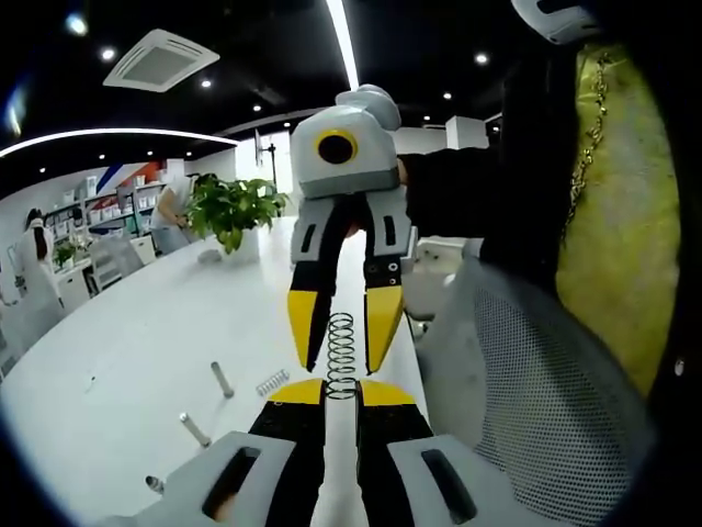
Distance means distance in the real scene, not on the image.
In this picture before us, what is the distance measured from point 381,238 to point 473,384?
0.681ft

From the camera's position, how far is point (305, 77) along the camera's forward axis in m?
2.77

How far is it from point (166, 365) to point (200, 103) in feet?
15.36

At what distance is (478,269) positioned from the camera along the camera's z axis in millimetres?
266

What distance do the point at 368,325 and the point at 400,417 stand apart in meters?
0.06

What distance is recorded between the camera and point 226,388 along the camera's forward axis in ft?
0.84

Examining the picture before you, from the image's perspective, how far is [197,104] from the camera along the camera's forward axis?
2732 millimetres

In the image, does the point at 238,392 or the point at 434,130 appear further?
the point at 434,130

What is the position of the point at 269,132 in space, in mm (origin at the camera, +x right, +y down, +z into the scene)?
(-1878, -3473, 4716)

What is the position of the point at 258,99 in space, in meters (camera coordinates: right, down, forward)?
(-1.645, -3.280, 3.226)

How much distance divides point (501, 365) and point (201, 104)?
16.349ft

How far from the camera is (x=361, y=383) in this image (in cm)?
10.0

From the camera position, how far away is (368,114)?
5.00 inches

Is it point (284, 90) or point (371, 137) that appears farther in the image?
point (284, 90)

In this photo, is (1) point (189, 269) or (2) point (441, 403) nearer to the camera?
(2) point (441, 403)

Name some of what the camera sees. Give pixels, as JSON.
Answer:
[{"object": "wire spring", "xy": [341, 349]}]

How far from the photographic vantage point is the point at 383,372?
0.30 metres

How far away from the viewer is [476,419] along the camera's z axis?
18.6 centimetres
